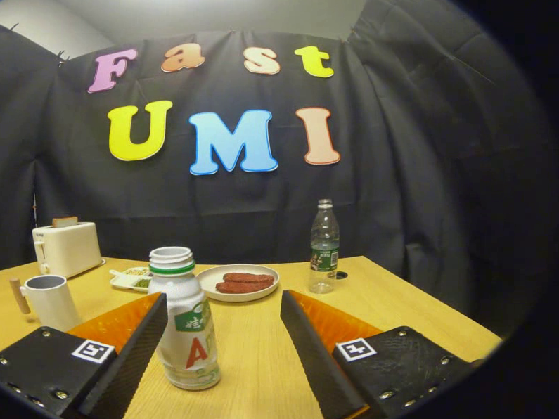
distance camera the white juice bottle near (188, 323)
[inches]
6.0 inches
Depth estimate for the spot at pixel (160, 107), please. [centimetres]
81.9 centimetres
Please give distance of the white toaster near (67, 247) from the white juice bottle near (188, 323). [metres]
0.618 metres
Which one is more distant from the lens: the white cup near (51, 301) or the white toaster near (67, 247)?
the white toaster
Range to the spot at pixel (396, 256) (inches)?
35.5 inches
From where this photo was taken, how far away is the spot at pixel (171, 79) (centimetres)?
82.4 centimetres
